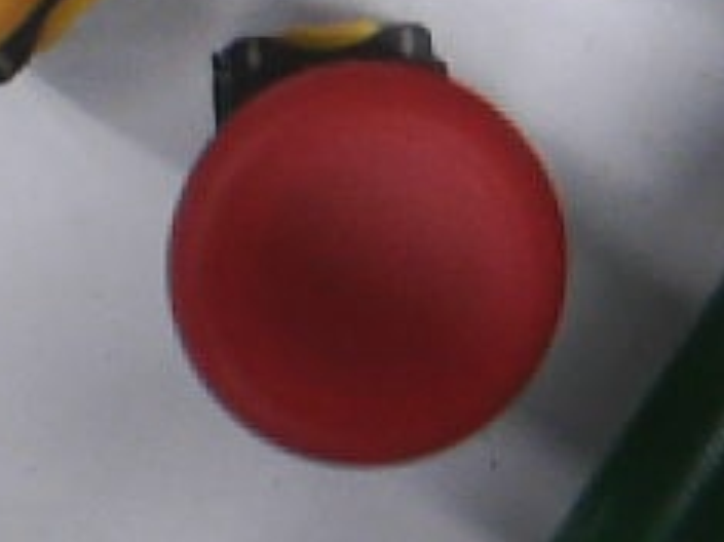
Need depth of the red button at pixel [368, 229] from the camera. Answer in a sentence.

The red button at pixel [368, 229] has a depth from the camera of 143 mm.

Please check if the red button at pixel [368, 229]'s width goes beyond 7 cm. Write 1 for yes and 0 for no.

0

